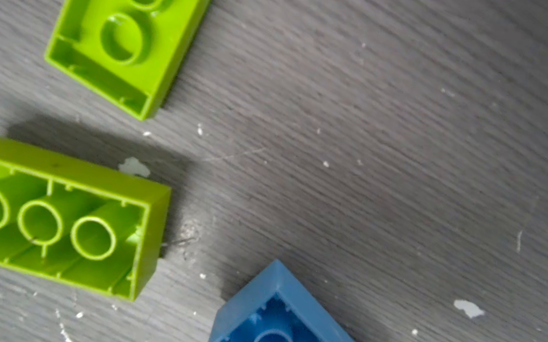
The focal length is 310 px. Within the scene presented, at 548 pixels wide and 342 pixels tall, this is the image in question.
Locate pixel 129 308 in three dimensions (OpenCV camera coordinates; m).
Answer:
(-0.058, 0.051, 0.123)

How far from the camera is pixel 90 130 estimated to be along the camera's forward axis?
0.359ft

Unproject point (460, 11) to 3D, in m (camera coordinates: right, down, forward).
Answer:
(0.058, -0.046, 0.100)

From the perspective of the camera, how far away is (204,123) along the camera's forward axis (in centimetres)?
10.8

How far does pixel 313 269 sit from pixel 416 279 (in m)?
0.040

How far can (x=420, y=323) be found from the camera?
0.401ft

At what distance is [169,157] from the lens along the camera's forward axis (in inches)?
4.35

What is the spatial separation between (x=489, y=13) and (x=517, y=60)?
0.017 m

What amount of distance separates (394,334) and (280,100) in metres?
0.097

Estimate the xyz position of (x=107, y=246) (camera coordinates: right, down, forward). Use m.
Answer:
(-0.052, 0.023, 0.099)

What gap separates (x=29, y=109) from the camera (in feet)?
0.356

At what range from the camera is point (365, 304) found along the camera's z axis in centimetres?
12.1

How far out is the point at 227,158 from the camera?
0.110 metres

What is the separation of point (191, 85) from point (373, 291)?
97 mm

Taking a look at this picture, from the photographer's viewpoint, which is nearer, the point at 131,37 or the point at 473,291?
the point at 131,37

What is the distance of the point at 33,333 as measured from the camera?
0.415ft

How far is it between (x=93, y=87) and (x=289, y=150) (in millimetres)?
62

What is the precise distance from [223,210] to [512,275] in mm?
112

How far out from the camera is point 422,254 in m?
0.116

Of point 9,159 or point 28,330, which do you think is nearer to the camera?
point 9,159
